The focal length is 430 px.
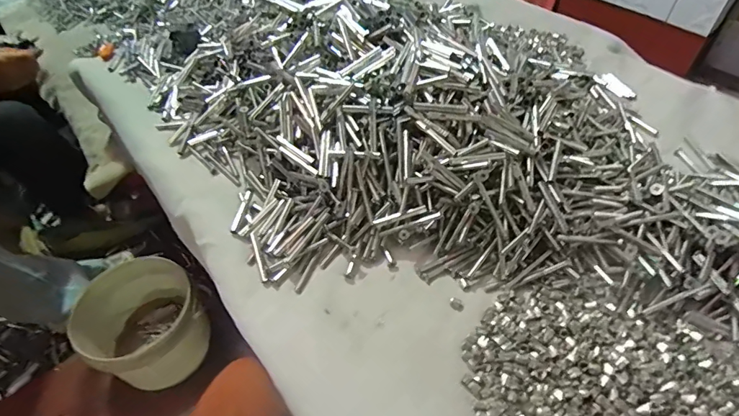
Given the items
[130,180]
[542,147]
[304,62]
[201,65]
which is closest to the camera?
[542,147]

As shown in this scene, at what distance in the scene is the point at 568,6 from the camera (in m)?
1.598

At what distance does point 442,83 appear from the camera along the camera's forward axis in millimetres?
550

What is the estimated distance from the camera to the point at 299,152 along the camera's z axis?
562 millimetres

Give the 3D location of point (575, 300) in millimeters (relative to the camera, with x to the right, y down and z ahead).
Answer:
(230, 103, 479)

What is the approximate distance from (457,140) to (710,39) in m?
1.338

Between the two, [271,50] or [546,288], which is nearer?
[546,288]

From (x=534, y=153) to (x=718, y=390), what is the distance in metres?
0.293

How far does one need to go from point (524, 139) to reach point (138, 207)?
3.757 feet

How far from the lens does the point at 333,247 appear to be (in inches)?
20.79

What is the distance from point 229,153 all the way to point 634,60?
730 millimetres

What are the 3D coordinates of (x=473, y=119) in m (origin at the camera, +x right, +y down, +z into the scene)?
(0.129, -0.111, 0.533)

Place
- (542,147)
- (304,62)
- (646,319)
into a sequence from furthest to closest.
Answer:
(304,62)
(542,147)
(646,319)

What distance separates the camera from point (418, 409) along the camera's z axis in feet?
1.340

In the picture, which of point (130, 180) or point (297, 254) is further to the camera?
point (130, 180)

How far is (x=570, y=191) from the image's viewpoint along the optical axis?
522 mm

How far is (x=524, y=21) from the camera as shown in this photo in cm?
88.4

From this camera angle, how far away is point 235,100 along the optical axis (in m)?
0.667

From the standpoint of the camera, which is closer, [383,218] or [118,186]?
[383,218]

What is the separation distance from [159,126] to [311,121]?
0.288m

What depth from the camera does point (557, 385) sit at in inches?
16.28

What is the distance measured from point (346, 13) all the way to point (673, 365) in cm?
57.4

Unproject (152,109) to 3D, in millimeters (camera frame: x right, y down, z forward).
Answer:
(-364, -165, 720)
